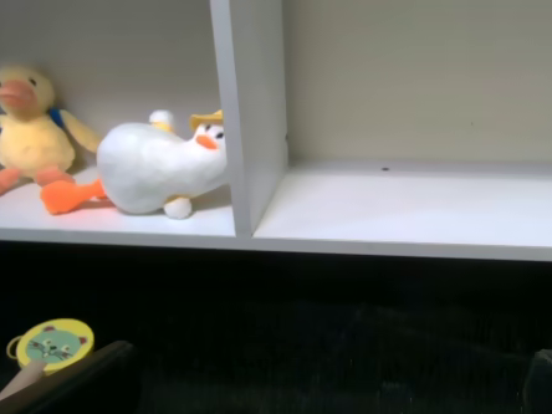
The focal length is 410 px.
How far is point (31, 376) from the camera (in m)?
0.285
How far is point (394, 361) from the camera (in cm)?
32.5
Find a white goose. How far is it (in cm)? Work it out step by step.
Position in the image: (156, 168)
Endpoints: (134, 123), (134, 211)
Size in pixels = 211 - 123 = 88 px
Physical size ≈ 7.2 cm
Distance = focal length × physical size / size in pixels = 410 × 7.2 / 88 = 33.5 cm
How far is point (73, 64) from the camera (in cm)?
41.3
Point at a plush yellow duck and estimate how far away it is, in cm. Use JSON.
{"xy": [24, 131], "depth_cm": 38.7}
